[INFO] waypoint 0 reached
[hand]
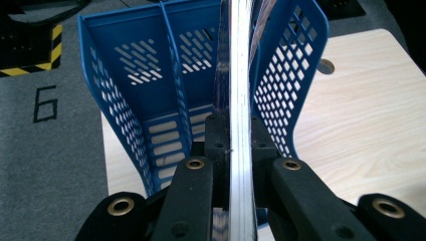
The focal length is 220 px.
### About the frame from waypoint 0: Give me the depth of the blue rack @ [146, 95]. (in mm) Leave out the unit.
381

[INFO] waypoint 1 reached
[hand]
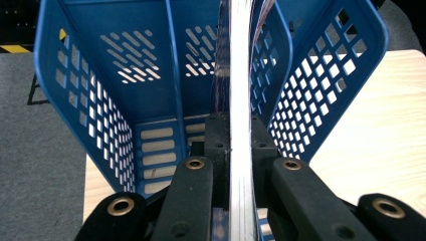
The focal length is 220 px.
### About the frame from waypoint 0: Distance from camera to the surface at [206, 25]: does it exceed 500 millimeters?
No.

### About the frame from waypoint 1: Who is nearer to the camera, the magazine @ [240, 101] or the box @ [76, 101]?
magazine

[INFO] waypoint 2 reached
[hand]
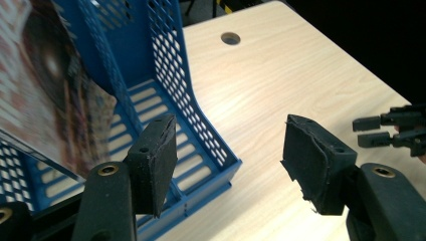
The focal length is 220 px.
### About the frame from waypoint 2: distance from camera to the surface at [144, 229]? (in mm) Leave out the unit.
228

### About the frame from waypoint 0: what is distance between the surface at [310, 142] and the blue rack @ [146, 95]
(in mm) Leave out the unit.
350

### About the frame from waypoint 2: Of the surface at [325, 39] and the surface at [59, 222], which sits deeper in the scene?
surface at [325, 39]

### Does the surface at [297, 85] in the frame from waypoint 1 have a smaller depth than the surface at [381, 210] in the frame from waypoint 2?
No.

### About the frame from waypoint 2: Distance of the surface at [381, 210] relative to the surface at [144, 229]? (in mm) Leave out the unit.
228

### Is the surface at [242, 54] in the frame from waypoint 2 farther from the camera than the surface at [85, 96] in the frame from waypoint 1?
Yes.

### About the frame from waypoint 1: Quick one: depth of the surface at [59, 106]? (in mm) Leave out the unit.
148

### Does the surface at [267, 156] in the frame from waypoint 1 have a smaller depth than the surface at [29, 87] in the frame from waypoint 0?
Yes.

